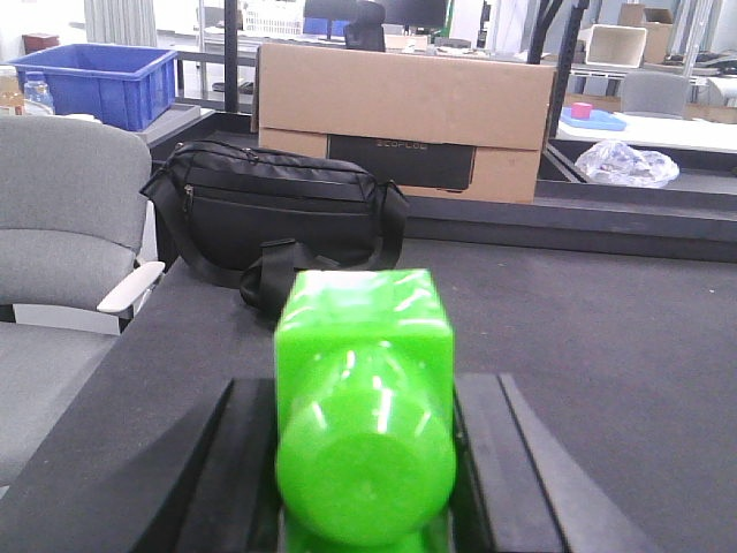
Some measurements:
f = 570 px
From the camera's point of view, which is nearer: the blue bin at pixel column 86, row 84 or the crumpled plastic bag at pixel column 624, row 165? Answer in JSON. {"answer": "blue bin"}
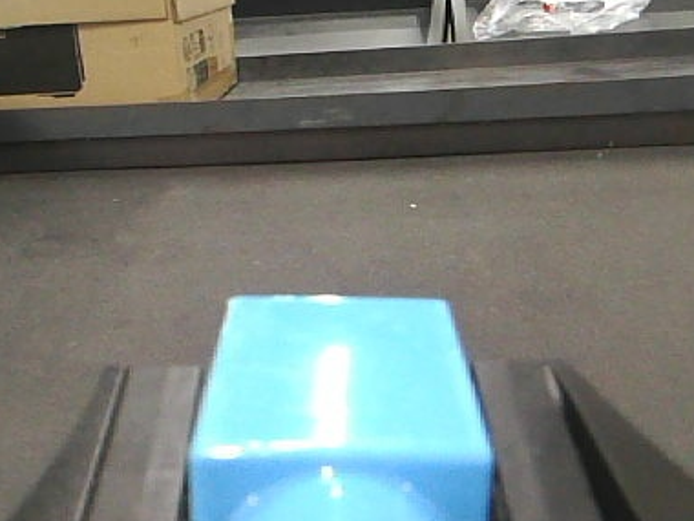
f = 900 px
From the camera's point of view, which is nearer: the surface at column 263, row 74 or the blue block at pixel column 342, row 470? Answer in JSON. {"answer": "blue block at pixel column 342, row 470"}
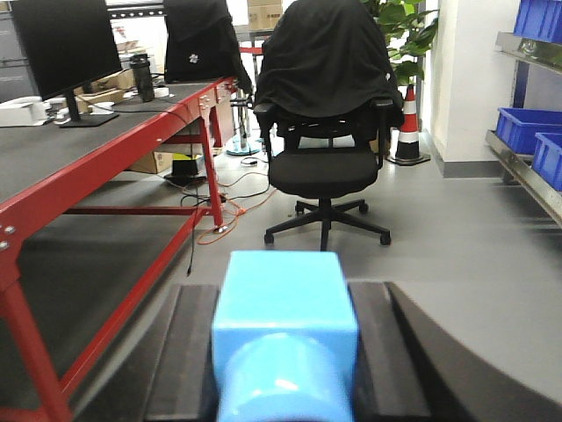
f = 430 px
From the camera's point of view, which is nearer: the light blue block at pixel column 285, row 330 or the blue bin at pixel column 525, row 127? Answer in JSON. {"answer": "light blue block"}
